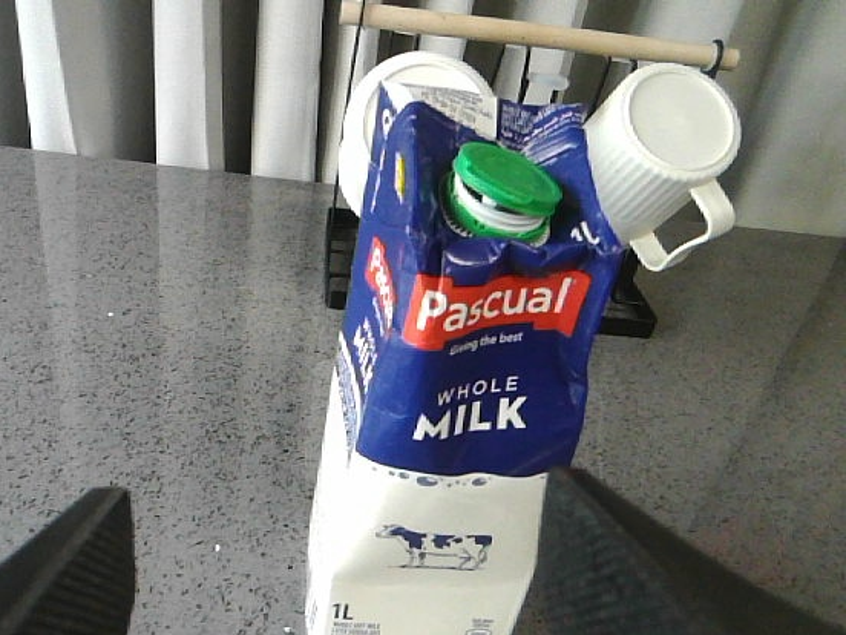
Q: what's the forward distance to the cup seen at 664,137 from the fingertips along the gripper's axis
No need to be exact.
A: About 33 centimeters.
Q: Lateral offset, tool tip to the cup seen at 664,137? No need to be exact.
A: 17 centimeters right.
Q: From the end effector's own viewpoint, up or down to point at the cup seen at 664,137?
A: Up.
